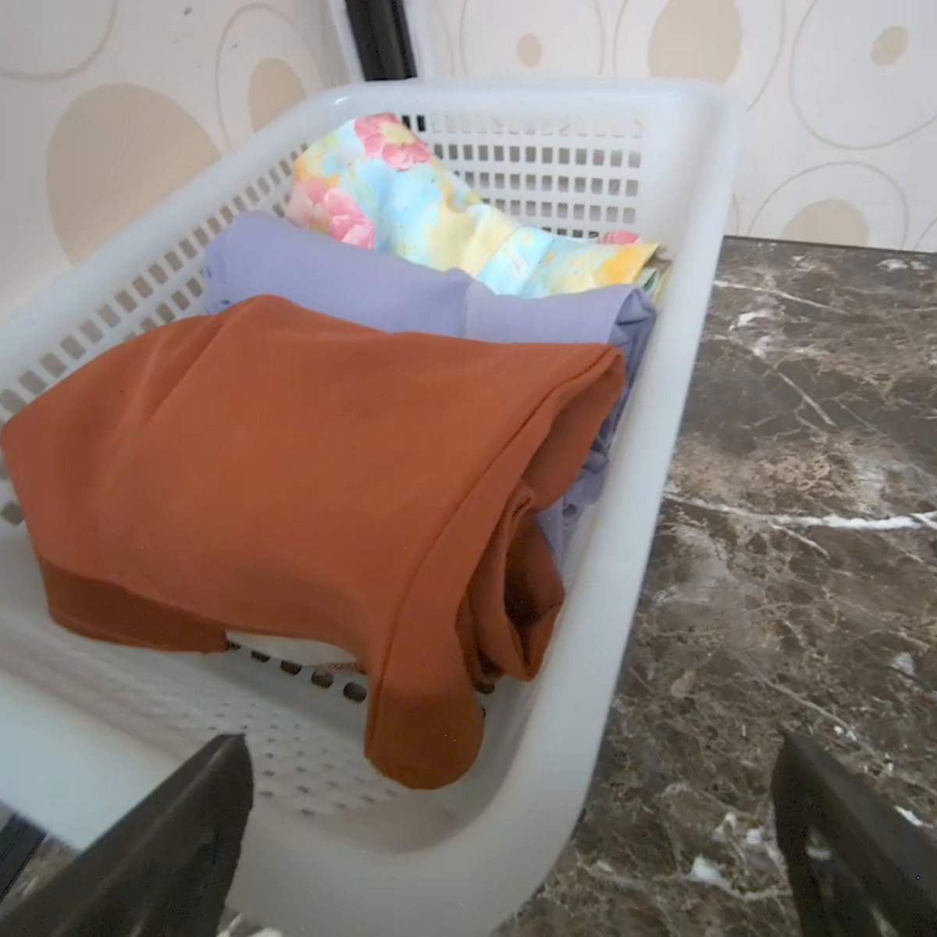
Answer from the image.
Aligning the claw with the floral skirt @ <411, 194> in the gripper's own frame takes 5 centimetres left and 8 centimetres up.
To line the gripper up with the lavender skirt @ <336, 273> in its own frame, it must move 5 centimetres up.
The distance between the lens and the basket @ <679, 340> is 16 centimetres.
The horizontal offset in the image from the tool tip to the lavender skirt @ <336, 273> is 8 centimetres left.
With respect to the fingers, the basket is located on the right.
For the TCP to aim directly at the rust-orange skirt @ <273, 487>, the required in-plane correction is 7 centimetres left and 2 centimetres up.
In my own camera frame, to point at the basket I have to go up.
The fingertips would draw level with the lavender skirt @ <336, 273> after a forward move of 19 centimetres.
